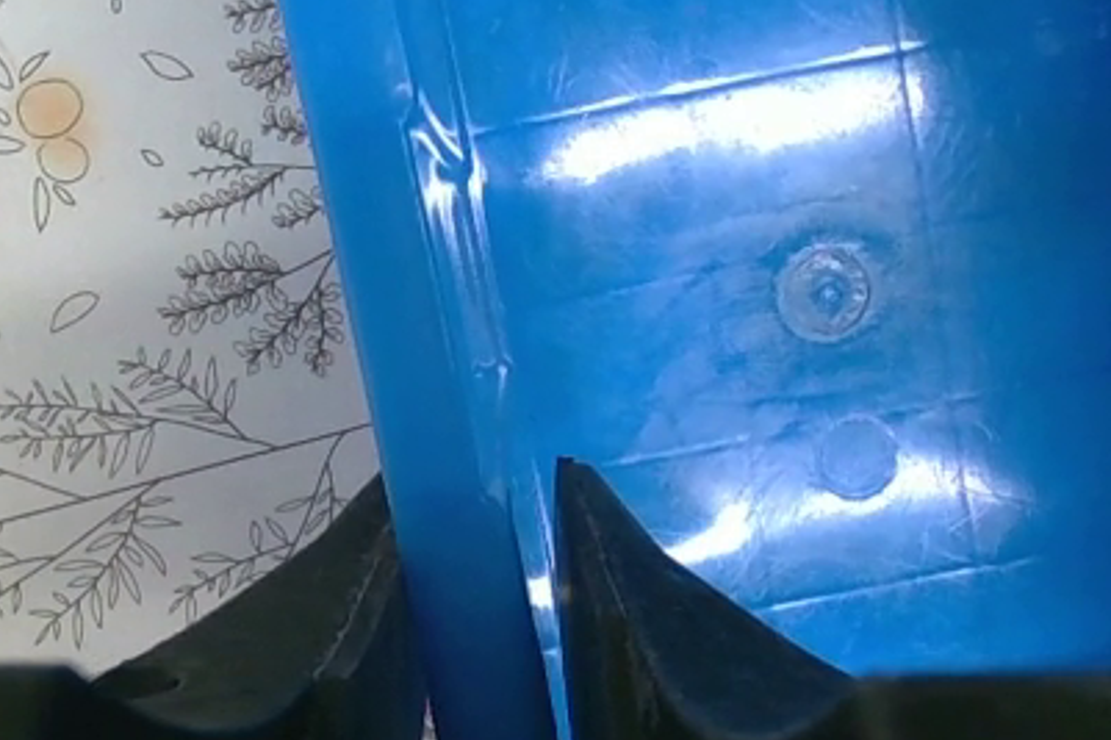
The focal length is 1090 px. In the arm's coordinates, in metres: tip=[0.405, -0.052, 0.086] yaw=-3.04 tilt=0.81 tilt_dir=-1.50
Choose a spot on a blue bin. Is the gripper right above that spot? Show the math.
Blue bin: at (857, 95)
Where the gripper would land: (497, 485)
Error right in the image ~ 0.070 m
Error up in the image ~ 0.063 m
Image right, in the arm's axes = (cos(yaw), sin(yaw)) = (cos(-3.04), sin(-3.04)) = (-0.995, -0.101)
Image up, in the arm's axes = (-sin(yaw), cos(yaw)) = (0.101, -0.995)
Move = error right * image right + error up * image up = 0.070 * (-0.995, -0.101) + 0.063 * (0.101, -0.995) = (-0.063, -0.070) m
New position = tip + move = (0.405, -0.052) + (-0.063, -0.070) = (0.342, -0.122) m
Length of the move = sqrt((-0.063)**2 + (-0.070)**2) = 0.094 m
Lined up (within 0.02 m)? 0.094 >= 0.02, so no
